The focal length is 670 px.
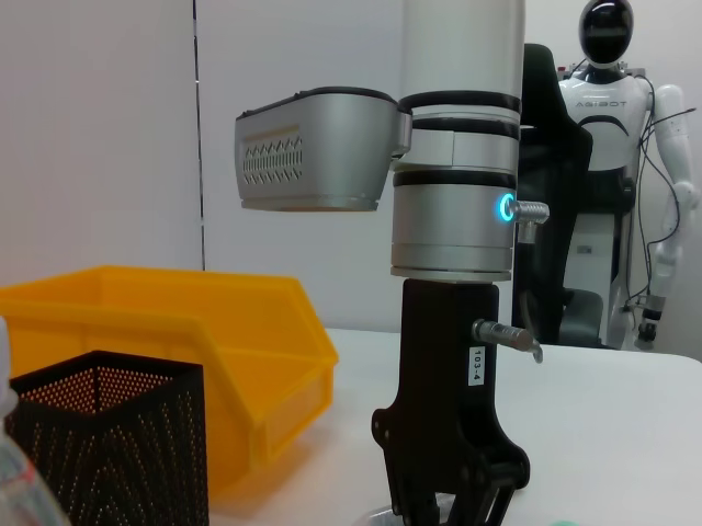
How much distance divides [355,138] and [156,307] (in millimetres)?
325

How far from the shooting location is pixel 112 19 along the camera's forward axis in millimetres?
693

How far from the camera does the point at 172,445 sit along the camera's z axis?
1.011ft

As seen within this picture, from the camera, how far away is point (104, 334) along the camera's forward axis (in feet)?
1.35

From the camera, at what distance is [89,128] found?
2.185ft

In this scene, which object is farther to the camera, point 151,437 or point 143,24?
point 143,24

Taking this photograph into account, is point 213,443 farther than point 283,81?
No

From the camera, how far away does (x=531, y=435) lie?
516 mm

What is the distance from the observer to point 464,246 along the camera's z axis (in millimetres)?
301

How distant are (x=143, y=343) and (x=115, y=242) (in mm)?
338

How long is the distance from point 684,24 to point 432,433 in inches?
96.44

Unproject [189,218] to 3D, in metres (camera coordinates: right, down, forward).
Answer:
(-0.196, -0.060, 0.850)

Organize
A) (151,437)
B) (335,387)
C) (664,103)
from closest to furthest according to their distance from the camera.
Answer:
1. (151,437)
2. (335,387)
3. (664,103)

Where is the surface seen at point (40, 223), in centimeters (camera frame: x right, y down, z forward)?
(-27.5, -3.9, 61.1)

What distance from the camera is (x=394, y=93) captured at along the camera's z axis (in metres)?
0.79

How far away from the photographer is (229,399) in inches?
15.09

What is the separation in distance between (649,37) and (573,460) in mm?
2267
